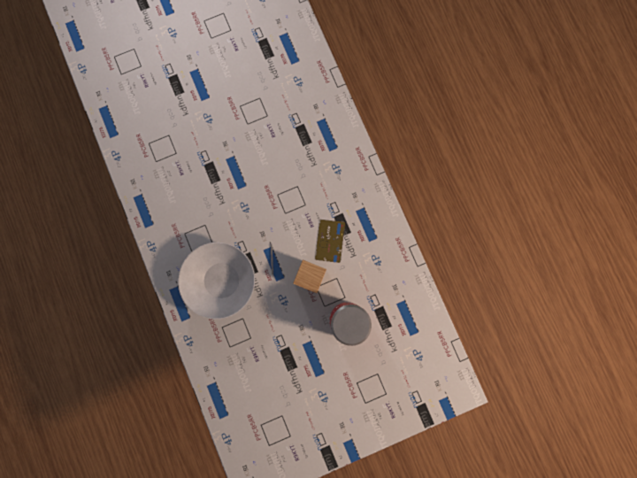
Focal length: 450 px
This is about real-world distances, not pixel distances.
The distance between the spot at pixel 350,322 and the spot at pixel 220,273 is 29.6 cm.
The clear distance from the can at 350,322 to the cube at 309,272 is 4.7 cm.
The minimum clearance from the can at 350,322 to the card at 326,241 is 8.2 cm.
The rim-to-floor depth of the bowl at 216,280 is 4.5 cm.
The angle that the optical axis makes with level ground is 84°.
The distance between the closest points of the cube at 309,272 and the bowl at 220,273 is 7.5 cm.
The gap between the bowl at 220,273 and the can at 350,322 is 15.9 cm.
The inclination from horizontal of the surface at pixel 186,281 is 53°.
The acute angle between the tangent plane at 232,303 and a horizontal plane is 46°.
